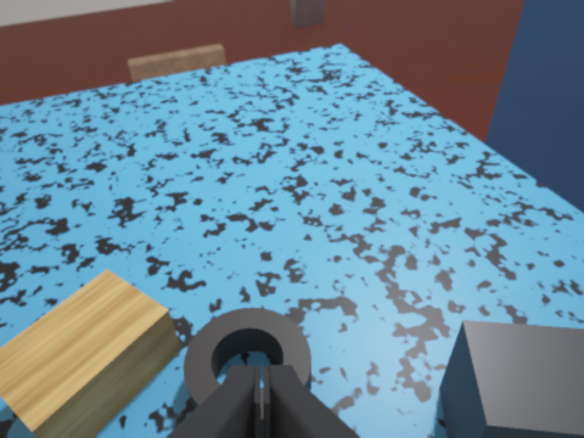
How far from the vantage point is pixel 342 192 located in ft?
1.03

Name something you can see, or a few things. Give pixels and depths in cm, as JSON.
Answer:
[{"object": "block", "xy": [83, 359], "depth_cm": 18.0}]

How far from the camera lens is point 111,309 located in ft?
0.66

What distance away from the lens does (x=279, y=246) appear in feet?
0.90

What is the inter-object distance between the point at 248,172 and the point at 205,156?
4.6 centimetres

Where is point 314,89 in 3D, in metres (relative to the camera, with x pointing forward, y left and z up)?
(0.451, -0.022, 0.131)

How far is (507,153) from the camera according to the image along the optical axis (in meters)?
0.72

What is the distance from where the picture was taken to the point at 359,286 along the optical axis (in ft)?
0.82

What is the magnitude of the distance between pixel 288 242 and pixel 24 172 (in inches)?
9.22

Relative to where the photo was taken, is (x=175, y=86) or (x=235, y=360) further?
(x=175, y=86)

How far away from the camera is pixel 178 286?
0.826 ft

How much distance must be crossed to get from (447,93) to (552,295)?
2.33 m

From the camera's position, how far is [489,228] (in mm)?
283

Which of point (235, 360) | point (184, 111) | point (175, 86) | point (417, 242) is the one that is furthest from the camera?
point (175, 86)

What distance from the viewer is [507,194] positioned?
30.9 cm

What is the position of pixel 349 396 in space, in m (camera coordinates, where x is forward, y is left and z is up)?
(0.200, -0.026, -0.079)

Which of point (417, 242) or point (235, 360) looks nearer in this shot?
point (235, 360)

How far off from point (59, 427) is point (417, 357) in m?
0.16
